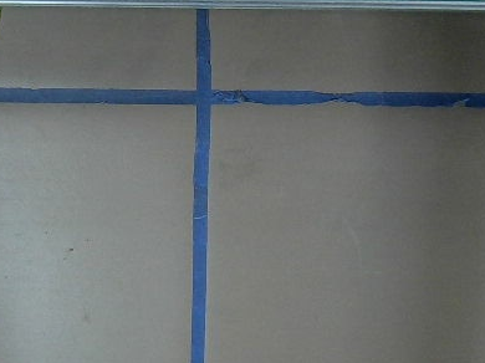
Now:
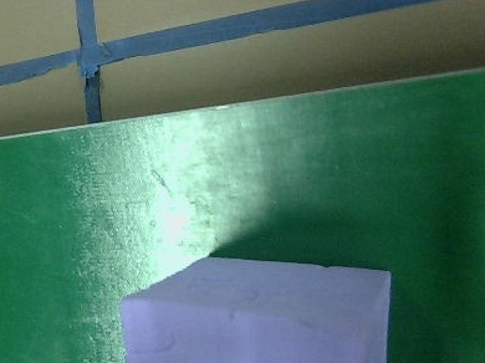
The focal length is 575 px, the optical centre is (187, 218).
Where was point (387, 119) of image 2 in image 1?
out of view
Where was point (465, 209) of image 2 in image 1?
out of view
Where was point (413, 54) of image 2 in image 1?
out of view
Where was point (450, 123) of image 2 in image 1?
out of view
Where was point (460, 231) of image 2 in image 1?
out of view
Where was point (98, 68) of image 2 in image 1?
out of view
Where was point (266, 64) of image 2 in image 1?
out of view
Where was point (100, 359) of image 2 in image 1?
out of view
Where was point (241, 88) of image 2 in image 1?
out of view
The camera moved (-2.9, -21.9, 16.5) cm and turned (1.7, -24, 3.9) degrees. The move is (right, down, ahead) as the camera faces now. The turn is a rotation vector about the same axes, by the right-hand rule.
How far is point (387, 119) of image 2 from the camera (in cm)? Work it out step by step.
In image 1: out of view, so can't triangulate
Depth by eye ≈ 15.6 cm
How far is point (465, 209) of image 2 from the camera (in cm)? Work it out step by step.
In image 1: out of view, so can't triangulate
Depth by eye ≈ 15.2 cm
